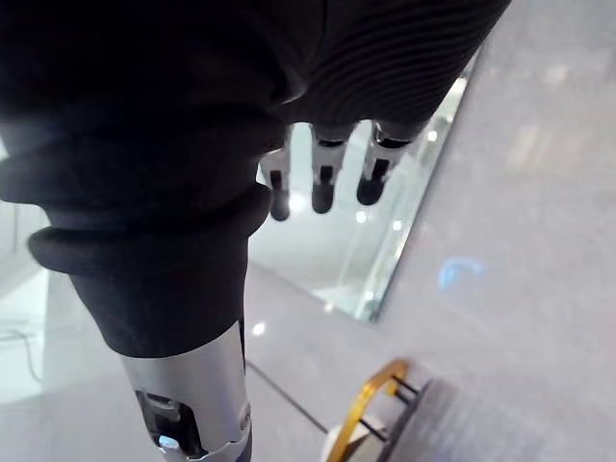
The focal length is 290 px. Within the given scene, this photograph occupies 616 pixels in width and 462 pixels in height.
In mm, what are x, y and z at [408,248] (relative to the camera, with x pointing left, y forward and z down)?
(-147, 399, 10)

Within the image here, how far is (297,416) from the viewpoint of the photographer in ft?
1.74

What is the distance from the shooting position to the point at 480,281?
34.4 cm

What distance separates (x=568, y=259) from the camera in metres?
0.29

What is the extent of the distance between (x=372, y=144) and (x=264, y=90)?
70mm

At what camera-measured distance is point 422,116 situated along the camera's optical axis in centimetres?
8.6

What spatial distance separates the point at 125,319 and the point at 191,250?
24mm

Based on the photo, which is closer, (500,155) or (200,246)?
(200,246)

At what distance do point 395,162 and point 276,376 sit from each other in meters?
0.53

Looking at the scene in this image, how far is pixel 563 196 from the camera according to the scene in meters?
0.30

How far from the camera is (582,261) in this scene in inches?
11.26

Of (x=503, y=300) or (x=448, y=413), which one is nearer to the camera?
(x=503, y=300)

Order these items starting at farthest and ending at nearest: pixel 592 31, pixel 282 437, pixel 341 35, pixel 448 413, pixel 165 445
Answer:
pixel 282 437 → pixel 448 413 → pixel 592 31 → pixel 165 445 → pixel 341 35

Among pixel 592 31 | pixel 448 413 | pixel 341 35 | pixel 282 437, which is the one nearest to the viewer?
pixel 341 35

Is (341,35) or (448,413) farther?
(448,413)

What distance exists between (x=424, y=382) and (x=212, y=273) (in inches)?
16.05

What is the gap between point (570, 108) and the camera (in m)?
0.29

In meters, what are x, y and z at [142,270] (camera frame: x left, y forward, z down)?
(0.032, 0.059, 0.006)

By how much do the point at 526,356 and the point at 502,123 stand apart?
0.26 metres

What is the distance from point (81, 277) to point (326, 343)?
18.37 inches

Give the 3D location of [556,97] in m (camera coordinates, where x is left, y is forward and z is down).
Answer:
(-0.265, 0.300, -0.149)

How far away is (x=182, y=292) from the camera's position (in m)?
0.07

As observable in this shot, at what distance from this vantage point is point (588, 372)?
281 mm
